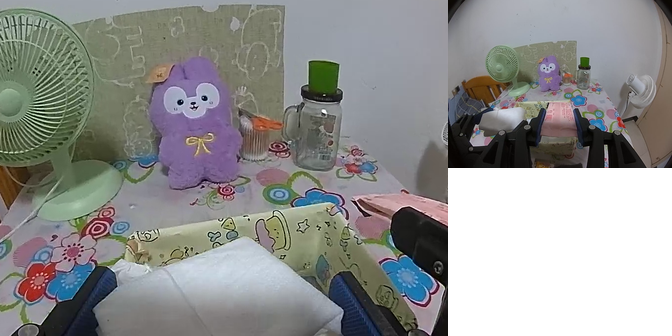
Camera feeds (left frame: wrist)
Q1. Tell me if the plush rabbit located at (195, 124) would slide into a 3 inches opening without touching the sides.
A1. Nope

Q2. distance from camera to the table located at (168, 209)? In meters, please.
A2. 0.448

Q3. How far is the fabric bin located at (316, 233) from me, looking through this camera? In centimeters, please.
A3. 28.9

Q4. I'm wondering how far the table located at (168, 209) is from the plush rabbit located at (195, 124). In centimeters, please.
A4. 13.5

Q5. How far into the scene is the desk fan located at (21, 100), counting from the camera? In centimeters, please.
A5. 28.9

